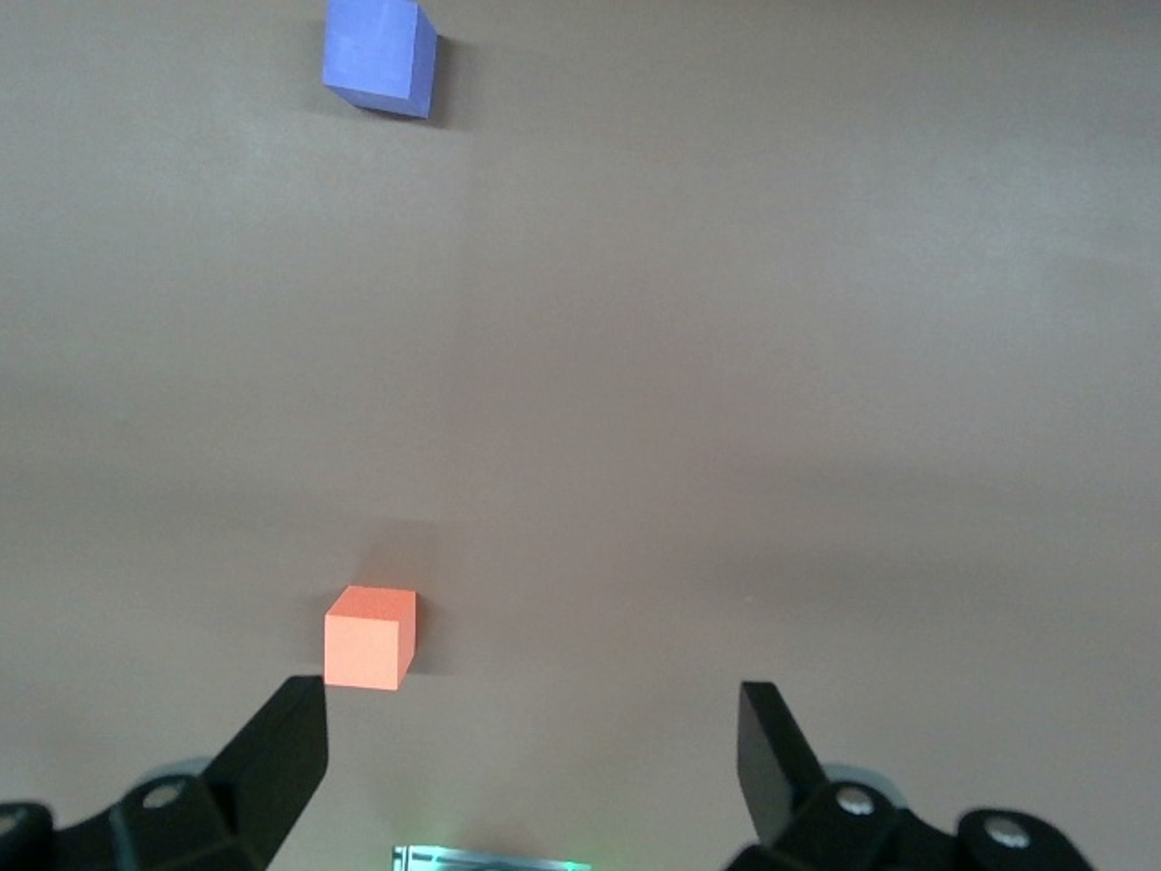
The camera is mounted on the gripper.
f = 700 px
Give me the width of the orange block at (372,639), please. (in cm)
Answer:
Approximately 7.5 cm.
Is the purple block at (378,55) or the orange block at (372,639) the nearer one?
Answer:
Closer: the purple block
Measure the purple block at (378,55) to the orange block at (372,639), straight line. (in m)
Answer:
roughly 0.430 m
